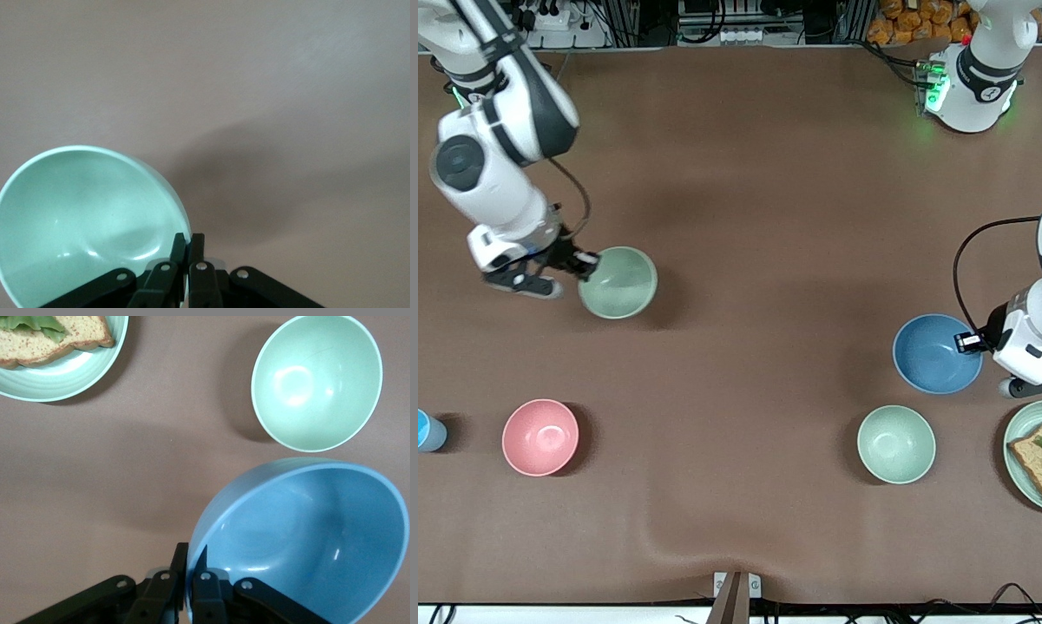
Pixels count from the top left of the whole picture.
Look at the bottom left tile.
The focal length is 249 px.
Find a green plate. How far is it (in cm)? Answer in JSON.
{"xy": [78, 370], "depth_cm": 27.2}
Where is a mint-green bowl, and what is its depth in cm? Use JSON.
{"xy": [317, 379], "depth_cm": 29.1}
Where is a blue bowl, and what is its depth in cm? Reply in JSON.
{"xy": [308, 540], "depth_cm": 18.5}
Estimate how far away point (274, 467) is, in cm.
12.9
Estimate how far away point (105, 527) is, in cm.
32.6
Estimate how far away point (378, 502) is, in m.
0.142
